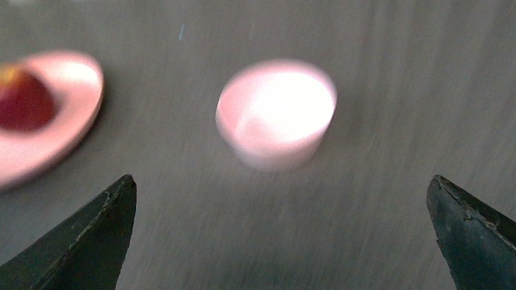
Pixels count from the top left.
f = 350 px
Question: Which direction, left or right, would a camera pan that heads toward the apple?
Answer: left

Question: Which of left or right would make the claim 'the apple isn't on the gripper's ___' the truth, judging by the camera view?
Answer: right

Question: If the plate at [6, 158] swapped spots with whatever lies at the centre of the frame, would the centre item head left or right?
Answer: left

